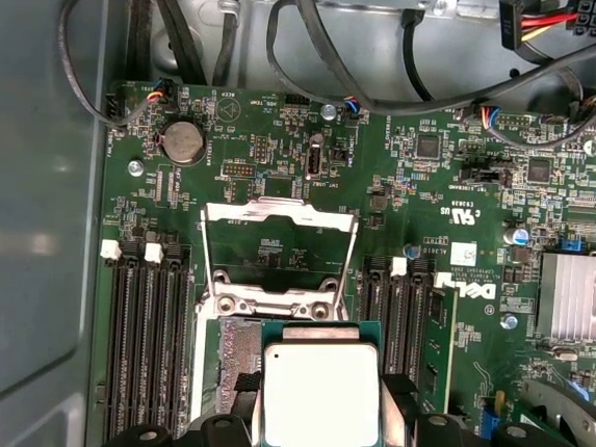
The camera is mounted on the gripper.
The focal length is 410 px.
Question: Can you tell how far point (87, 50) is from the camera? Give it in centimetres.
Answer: approximately 18.6 cm

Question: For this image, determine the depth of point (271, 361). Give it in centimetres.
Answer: approximately 15.0 cm

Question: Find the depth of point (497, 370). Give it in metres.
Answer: approximately 0.209 m

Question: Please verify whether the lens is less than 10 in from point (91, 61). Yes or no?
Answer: yes

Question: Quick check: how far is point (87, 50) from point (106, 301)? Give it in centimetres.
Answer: approximately 12.0 cm

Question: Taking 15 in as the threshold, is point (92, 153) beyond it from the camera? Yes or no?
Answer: no

